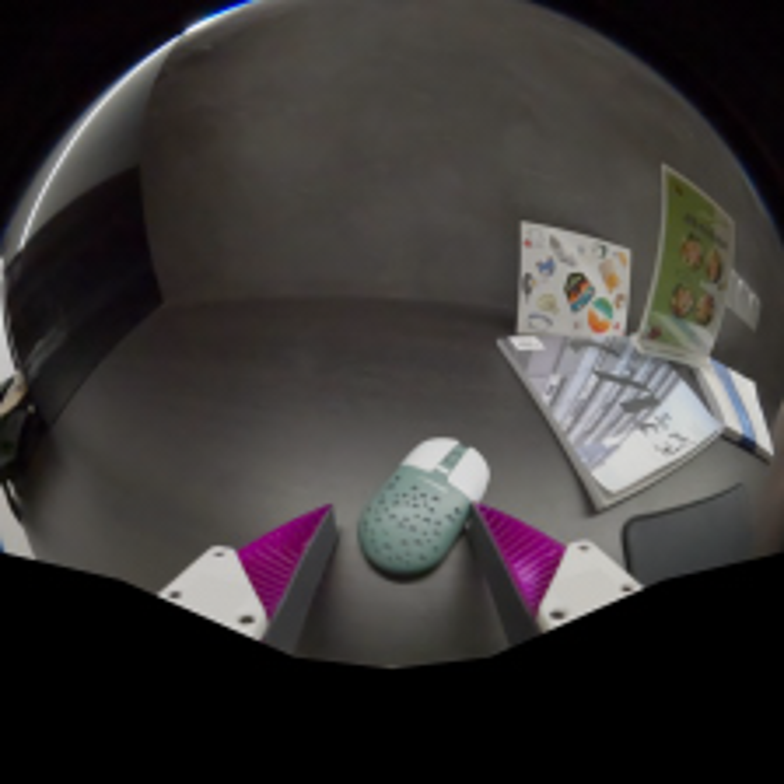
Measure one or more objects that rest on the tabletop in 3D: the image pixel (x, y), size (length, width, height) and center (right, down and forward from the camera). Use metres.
- green and white computer mouse: [421, 509]; [0.092, 0.053, 0.047]; [0.021, 0.076, 0.182] m

